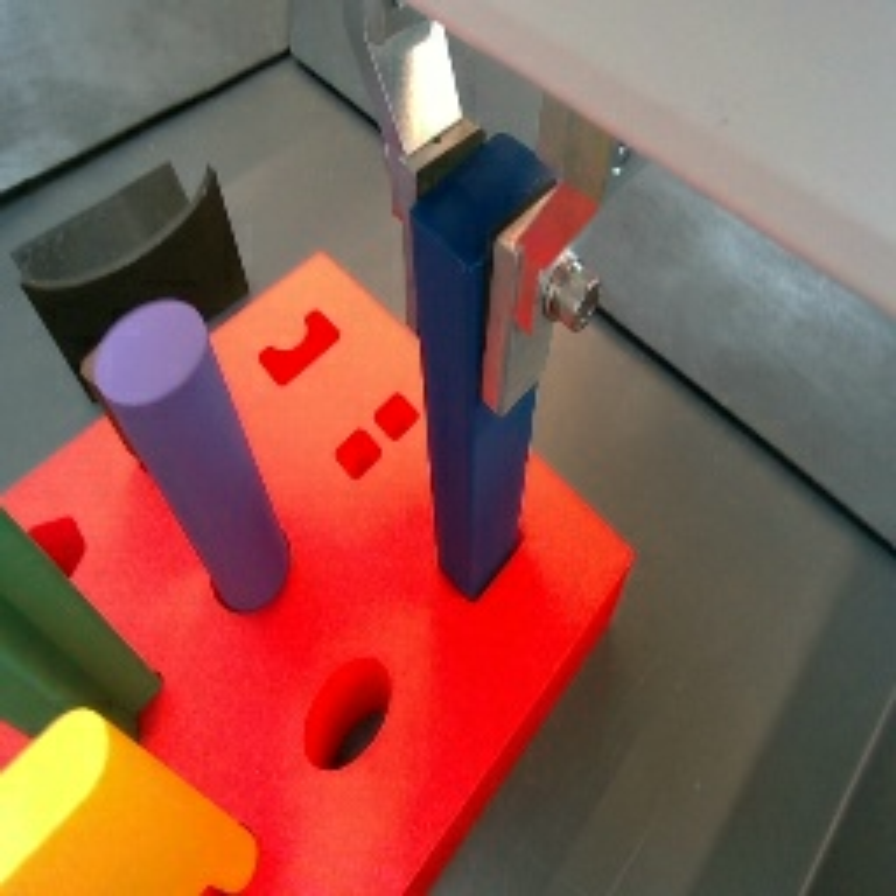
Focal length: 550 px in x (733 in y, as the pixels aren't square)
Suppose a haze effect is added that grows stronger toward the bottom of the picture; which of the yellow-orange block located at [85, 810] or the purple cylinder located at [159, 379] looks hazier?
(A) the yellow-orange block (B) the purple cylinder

A

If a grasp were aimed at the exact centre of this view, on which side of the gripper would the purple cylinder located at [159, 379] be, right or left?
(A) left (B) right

A

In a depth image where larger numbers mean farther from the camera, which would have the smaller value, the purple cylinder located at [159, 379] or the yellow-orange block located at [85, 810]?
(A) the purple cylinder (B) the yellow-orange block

B

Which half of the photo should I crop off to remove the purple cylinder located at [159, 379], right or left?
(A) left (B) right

A

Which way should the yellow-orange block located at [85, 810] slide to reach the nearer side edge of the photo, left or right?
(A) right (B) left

B

